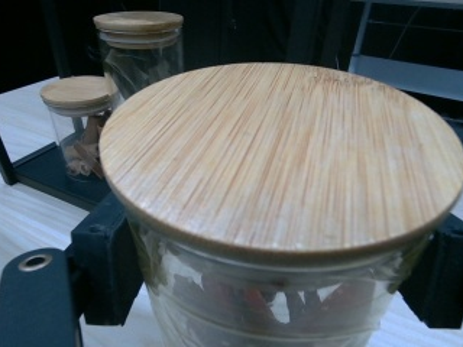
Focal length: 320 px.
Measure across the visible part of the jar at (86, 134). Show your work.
Physical size ≈ 10.4 cm
Edge pixels: (70, 76), (99, 179)
Size in pixels = √((99 − 70)² + (179 − 76)²) = 107 px
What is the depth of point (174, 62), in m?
0.26
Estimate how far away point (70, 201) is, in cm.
31.3
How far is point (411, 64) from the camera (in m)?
1.68
